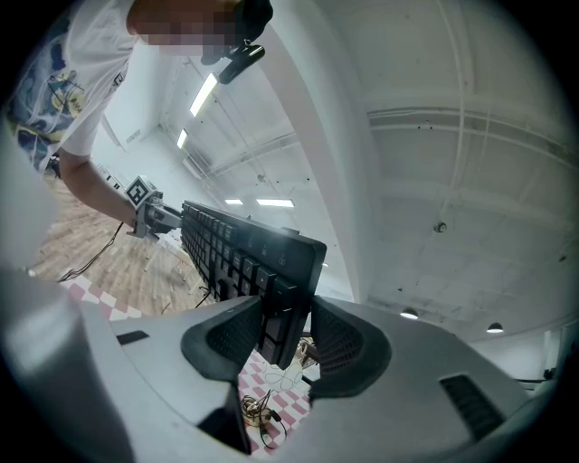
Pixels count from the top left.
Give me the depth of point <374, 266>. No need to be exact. approx. 4.0 m
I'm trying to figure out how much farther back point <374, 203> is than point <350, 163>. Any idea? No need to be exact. approx. 1.3 m
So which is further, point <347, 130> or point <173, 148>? point <173, 148>
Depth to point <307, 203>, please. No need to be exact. approx. 4.0 m
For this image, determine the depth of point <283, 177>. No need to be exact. approx. 3.6 m
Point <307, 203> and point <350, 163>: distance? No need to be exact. approx. 2.9 m
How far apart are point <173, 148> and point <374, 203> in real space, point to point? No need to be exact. approx. 7.1 m
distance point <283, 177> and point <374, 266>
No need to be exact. approx. 4.0 m
